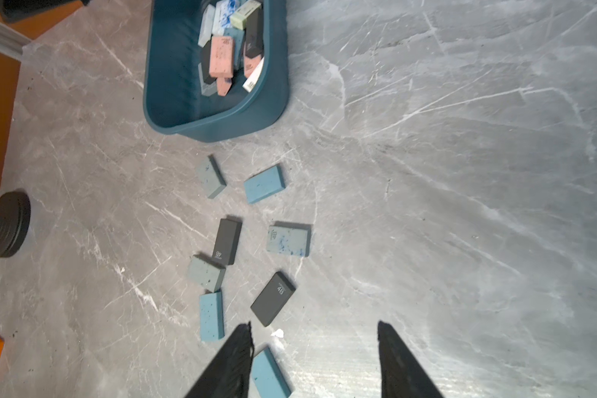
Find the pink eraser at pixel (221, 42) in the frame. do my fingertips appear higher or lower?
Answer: lower
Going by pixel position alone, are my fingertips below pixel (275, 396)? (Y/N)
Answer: N
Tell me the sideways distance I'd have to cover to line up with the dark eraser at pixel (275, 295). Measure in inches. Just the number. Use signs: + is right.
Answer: -1.6
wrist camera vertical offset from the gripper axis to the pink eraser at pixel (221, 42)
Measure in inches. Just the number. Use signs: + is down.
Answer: -3.9
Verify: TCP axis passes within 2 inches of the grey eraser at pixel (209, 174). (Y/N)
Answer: N
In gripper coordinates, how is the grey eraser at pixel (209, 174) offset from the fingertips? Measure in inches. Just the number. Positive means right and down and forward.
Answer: -5.1, +1.3, +8.7
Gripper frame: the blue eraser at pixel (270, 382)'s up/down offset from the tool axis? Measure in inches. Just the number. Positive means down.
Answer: +6.6
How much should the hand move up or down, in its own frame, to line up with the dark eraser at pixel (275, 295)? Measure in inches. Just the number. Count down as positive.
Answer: +4.3
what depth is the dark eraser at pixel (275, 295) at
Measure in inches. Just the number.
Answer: 10.0
